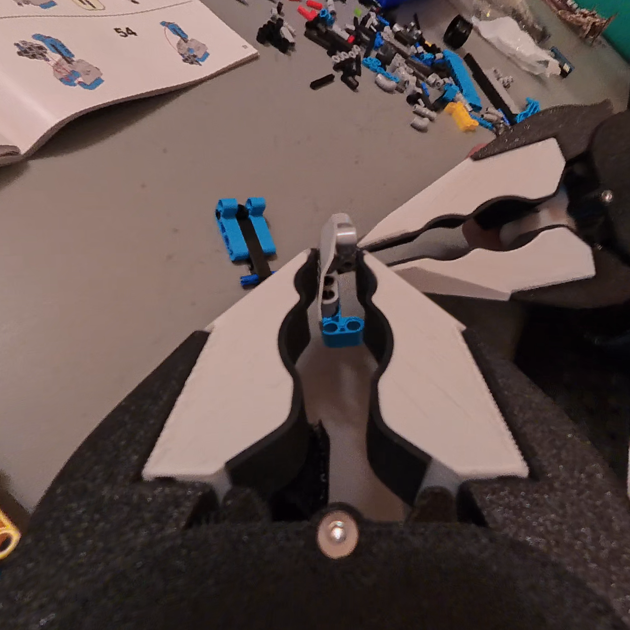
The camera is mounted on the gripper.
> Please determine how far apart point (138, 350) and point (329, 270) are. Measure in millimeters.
Approximately 91 mm.
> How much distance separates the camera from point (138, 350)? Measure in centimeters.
It's 16.7 cm away.
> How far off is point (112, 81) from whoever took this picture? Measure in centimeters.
19.9 cm or so.
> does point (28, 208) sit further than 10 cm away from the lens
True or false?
true
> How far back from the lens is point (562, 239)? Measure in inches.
That's 6.1 in.
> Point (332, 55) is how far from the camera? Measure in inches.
The depth is 12.5 in.
